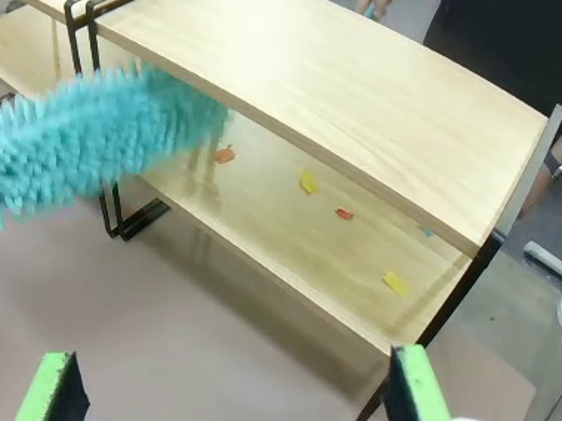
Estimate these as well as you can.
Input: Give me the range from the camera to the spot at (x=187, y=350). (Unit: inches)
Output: ~24.6 in.
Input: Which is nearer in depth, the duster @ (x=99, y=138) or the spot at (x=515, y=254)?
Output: The duster @ (x=99, y=138).
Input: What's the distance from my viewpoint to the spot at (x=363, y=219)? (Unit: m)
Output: ~0.589 m.
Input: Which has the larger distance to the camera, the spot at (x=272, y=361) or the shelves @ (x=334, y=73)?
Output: The spot at (x=272, y=361).
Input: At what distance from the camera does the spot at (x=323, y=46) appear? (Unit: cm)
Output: ~47.6 cm.
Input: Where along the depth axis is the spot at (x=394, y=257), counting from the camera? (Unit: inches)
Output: ~21.9 in.
